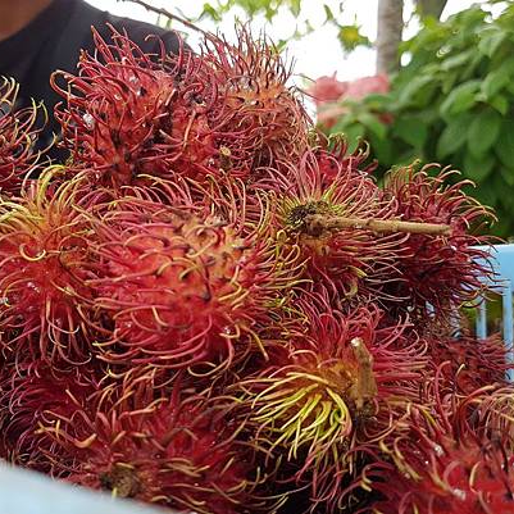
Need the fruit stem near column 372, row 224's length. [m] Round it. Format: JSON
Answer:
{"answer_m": 0.04}
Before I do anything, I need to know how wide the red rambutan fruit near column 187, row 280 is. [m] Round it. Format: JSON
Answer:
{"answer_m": 0.05}
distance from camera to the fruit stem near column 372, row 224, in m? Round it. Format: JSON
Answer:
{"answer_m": 0.39}
